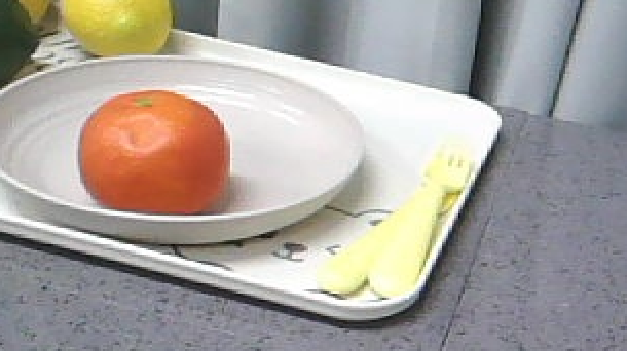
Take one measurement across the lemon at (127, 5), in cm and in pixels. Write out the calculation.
Physical size ≈ 6.7 cm
Endpoints: (60, 5), (171, 5)
Apparent size = 171 - 60 = 111 px
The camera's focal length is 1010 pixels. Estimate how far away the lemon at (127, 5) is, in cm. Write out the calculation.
Depth = focal length · physical size / apparent size = 1010 · 6.7 / 111 = 61.0 cm
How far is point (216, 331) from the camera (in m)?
0.442
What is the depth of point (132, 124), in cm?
47.5
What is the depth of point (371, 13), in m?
0.713
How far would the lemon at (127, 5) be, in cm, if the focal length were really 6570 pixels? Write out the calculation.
Depth = focal length · physical size / apparent size = 6570 · 6.7 / 111 = 396.6 cm
